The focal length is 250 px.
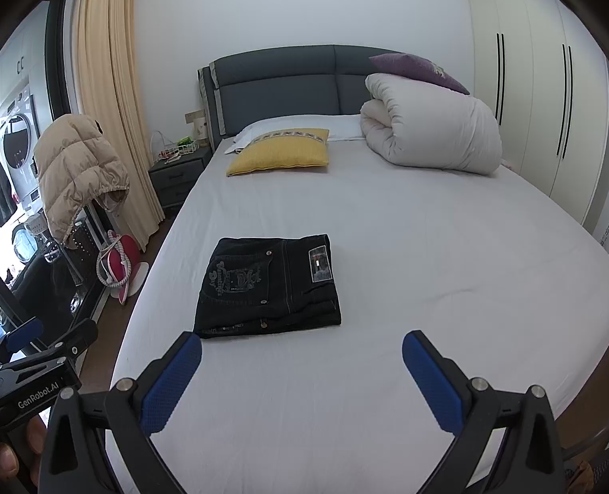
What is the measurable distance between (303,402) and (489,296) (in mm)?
405

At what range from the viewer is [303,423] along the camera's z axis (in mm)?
251

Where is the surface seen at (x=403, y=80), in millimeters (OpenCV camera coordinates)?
(414, -703, 804)

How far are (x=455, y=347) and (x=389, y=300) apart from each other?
0.483ft

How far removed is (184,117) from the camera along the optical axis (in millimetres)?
1611

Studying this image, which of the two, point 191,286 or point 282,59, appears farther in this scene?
point 282,59

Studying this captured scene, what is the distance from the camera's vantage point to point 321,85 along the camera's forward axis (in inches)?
58.93

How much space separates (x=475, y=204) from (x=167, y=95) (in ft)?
6.910

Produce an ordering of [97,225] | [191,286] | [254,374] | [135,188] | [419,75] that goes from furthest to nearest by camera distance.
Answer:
1. [135,188]
2. [97,225]
3. [419,75]
4. [191,286]
5. [254,374]

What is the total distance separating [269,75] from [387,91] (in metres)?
1.014

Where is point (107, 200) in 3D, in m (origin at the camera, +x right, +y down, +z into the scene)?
(-1.085, -0.275, 1.038)

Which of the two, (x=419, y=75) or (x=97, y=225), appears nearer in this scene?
(x=419, y=75)

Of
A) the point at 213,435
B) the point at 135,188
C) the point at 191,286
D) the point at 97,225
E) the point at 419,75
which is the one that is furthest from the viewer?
the point at 135,188

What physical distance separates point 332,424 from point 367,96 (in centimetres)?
192.2

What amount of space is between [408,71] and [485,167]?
21.91 inches

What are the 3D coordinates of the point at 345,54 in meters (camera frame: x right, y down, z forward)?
(0.296, -1.391, 1.362)

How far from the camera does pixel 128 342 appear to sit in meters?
0.325

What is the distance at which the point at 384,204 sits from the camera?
698 millimetres

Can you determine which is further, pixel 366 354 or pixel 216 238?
pixel 216 238

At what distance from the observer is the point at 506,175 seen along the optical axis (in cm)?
101.6

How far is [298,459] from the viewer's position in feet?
0.688

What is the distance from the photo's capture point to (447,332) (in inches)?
13.59

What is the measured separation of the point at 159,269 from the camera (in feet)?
1.637
